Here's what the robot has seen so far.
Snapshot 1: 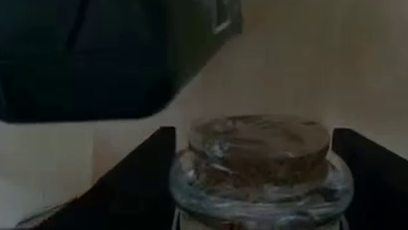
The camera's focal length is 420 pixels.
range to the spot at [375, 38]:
12.4 centimetres.
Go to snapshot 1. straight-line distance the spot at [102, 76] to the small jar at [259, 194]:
3.4 centimetres.
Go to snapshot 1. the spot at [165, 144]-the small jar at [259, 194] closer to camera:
The small jar at [259, 194].
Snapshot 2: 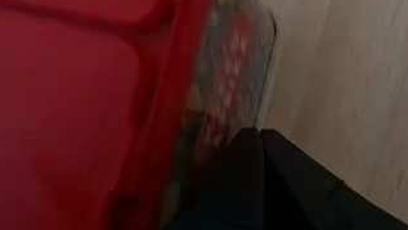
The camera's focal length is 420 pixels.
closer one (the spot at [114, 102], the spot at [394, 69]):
The spot at [114, 102].
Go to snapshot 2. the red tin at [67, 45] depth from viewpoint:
7.3 centimetres.
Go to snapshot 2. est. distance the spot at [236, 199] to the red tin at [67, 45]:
3.9 centimetres.
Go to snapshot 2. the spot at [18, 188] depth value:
7.6 centimetres.
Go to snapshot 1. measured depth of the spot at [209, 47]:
7.8 centimetres.
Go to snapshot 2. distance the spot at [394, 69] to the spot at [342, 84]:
1.6 centimetres.
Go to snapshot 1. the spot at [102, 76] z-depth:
5.8 centimetres.
